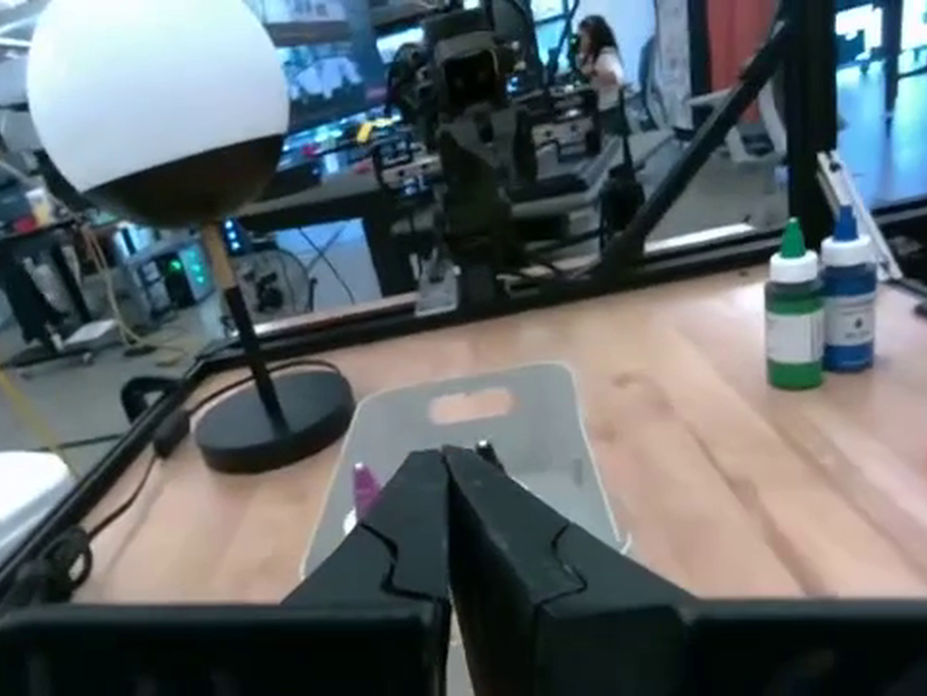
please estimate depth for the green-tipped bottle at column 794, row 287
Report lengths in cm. 42.1
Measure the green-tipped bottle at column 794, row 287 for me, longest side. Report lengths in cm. 12.0
